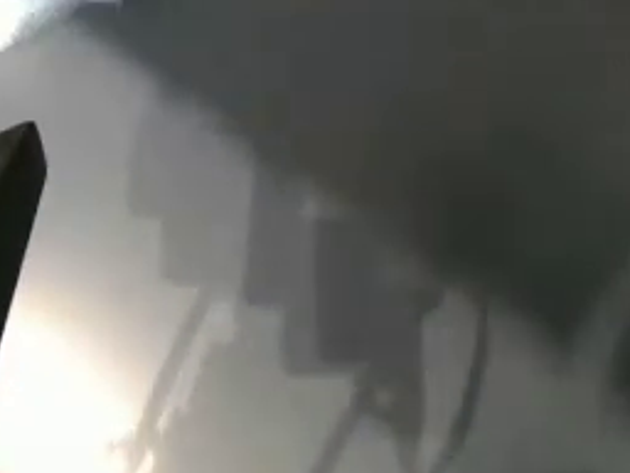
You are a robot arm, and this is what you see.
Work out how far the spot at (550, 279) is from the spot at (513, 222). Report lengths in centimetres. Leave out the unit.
2.3
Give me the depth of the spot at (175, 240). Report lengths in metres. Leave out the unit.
0.273
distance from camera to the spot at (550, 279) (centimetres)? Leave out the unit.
28.5
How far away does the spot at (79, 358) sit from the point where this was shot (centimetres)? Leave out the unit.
26.6
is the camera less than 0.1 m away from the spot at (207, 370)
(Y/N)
N
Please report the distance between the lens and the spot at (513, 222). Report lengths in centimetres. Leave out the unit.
28.6
